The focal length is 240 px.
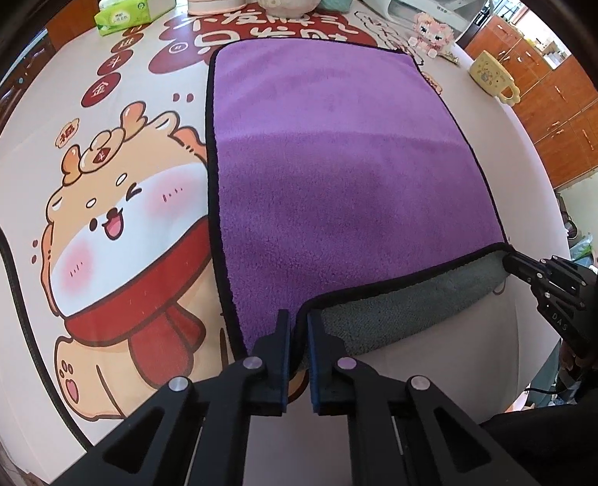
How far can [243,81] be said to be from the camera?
0.18m

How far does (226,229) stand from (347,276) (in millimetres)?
81

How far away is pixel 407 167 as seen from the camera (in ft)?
0.61

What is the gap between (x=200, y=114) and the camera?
166 mm

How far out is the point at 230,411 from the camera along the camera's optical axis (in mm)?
52

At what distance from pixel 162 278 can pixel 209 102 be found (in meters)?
0.15

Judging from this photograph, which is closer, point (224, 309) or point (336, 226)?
point (224, 309)

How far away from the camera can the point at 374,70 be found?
22.1 centimetres

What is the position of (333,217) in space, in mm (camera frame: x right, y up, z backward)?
(23, 17, -157)

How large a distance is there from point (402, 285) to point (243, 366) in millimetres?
121

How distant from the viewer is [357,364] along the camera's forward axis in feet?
0.25

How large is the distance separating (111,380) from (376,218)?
222mm

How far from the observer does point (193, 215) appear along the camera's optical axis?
144mm

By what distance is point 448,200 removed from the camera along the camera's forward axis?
0.613 feet

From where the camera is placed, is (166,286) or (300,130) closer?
(166,286)

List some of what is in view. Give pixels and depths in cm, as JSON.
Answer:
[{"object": "purple towel", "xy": [334, 157], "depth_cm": 17.1}, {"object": "tablecloth", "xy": [113, 211], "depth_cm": 13.3}]

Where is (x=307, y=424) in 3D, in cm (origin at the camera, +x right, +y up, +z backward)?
(0.6, -11.8, -12.3)

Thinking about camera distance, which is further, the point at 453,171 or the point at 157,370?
the point at 453,171
